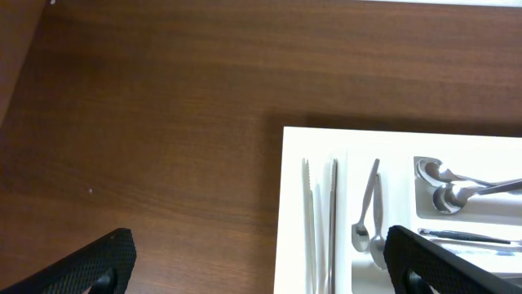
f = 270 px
### Hey, is the spoon near (452, 195) within 80 centimetres of your fingertips right now? Write 1 for yes and 0 for no.
1

